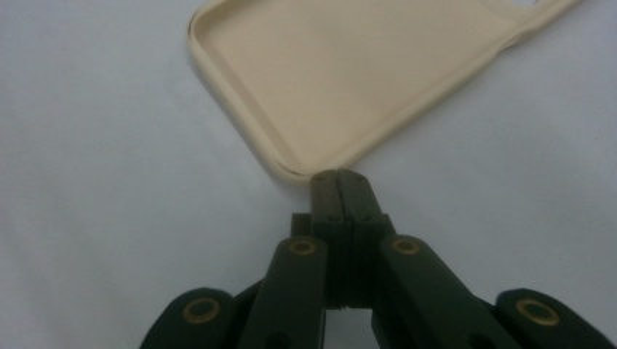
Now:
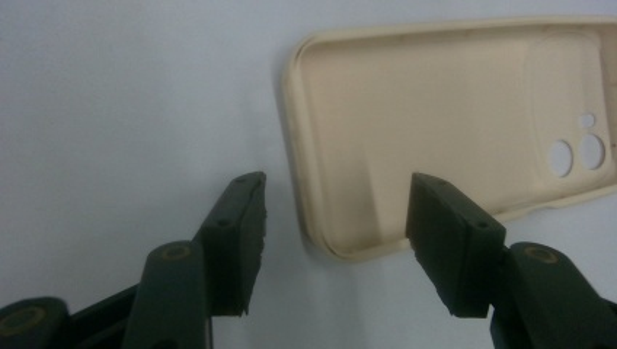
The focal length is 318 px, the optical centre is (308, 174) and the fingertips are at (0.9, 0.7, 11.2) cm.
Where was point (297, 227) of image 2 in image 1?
[262, 173]
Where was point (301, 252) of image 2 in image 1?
[276, 193]
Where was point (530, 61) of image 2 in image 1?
out of view
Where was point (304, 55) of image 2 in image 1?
[199, 30]
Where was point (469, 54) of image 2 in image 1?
out of view
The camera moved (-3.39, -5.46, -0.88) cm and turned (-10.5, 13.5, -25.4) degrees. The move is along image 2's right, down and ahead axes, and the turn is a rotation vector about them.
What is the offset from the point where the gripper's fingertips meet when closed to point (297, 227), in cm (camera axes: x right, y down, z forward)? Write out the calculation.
Match in image 1: (262, 173)
Lens distortion: small
Without the rotation = (262, 173) rotated by (10.5, -13.5, 25.4) degrees = (200, 75)
Disparity in y = 75 - 227 = -152 px
Pixels from centre = 75 - 174 = -99 px
Depth = (focal length * move down - pixels from centre * move ahead) / disparity = (318 * (-5.46) - (-99) * (-0.88)) / (-152) = (-1736.28 - 87.12) / (-152) = -1823.4 / (-152) = 12.0 cm
Right of the camera = (x - centre x) * depth / focal length = (297 - 308) * 12.0 / 318 = -0.4 cm
Down from the camera = (y - centre y) * depth / focal length = (227 - 174) * 12.0 / 318 = 2.0 cm
Offset = (right, down, depth) - fingertips = (-0.4, 2.0, 12.0) - (0.9, 0.7, 11.2) = (-1.3, 1.3, 0.8) cm
If I closed now, would that point be between the fingertips? maybe
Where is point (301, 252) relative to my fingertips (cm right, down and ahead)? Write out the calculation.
Match in image 1: (276, 193)
Lens distortion: small
Without the rotation = (276, 193) rotated by (10.5, -13.5, 25.4) degrees = (206, 102)
Disparity in y = 102 - 252 = -150 px
Pixels from centre = 102 - 174 = -72 px
Depth = (focal length * move down - pixels from centre * move ahead) / disparity = (318 * (-5.46) - (-72) * (-0.88)) / (-150) = (-1736.28 - 63.36) / (-150) = -1799.64 / (-150) = 12.0 cm
Right of the camera = (x - centre x) * depth / focal length = (301 - 308) * 12.0 / 318 = -0.3 cm
Down from the camera = (y - centre y) * depth / focal length = (252 - 174) * 12.0 / 318 = 2.9 cm
Offset = (right, down, depth) - fingertips = (-0.3, 2.9, 12.0) - (0.9, 0.7, 11.2) = (-1.2, 2.2, 0.8) cm
If I closed now, would that point be between the fingertips? no
